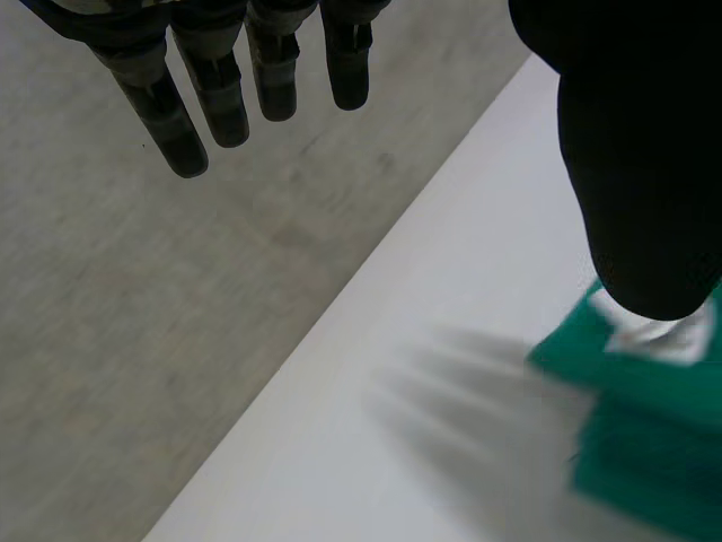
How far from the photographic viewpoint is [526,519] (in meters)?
0.192

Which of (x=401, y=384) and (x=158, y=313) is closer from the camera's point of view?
(x=401, y=384)

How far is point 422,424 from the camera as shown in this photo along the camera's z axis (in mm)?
286

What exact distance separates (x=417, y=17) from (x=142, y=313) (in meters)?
0.586

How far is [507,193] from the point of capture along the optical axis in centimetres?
43.4

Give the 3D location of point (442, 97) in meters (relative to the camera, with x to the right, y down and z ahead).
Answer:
(0.127, -0.279, 0.696)

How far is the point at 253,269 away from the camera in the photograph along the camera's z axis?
60.0cm

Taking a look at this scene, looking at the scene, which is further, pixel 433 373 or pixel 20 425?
pixel 20 425

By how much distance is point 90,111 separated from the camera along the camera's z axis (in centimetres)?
51.7

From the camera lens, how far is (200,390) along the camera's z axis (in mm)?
576

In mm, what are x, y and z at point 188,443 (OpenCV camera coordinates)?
(-225, 219, 572)

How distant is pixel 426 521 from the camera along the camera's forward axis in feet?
0.746

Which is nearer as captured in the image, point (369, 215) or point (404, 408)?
point (404, 408)

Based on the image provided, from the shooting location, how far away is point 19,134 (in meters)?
0.491

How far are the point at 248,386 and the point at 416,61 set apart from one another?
54.2 cm

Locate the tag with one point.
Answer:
[661,339]

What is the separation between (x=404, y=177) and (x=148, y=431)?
0.496 metres

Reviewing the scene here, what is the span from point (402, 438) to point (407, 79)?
22.04 inches
